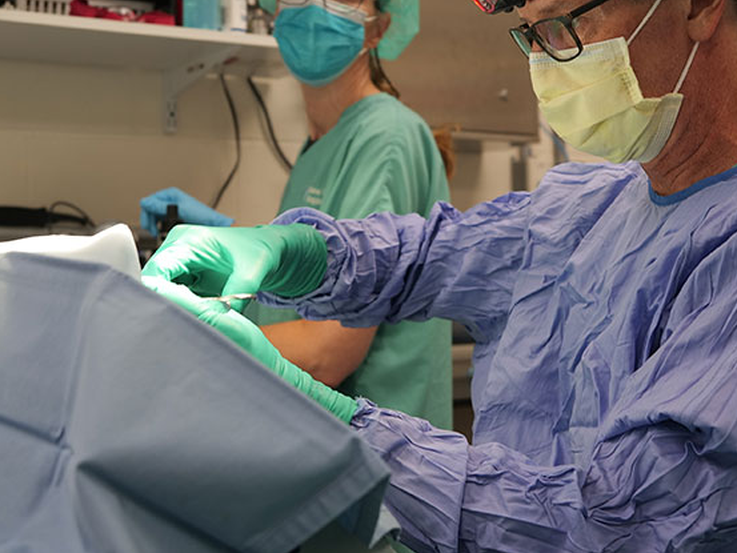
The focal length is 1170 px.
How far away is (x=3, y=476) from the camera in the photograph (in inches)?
22.6

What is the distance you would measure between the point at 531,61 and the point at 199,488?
0.84m

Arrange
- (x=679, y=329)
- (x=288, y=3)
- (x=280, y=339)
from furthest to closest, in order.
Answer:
(x=288, y=3)
(x=280, y=339)
(x=679, y=329)

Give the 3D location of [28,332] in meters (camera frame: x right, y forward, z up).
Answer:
(-0.18, 0.62, -0.03)

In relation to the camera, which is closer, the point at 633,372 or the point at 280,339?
the point at 633,372

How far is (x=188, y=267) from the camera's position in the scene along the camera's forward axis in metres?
1.31

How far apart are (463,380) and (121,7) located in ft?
3.80

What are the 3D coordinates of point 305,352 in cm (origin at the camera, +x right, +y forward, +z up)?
(-10, 185, -12)

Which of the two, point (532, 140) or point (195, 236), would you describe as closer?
point (195, 236)

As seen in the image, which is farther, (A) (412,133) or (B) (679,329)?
(A) (412,133)

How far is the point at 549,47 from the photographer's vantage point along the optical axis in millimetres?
1230

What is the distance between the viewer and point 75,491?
0.55 metres

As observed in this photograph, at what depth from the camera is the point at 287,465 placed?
56 centimetres

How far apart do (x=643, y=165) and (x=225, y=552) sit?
78 centimetres

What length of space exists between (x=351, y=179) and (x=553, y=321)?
2.80ft

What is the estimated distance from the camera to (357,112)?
6.90 ft

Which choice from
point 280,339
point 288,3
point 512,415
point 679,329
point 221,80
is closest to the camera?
point 679,329

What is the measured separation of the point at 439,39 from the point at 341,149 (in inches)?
34.4

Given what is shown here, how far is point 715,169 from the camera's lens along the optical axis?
1170 millimetres

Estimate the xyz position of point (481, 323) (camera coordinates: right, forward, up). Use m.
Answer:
(0.14, 1.45, -0.06)

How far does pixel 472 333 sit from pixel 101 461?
38.1 inches

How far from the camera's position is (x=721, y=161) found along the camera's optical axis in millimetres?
1167

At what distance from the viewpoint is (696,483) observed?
2.84 ft
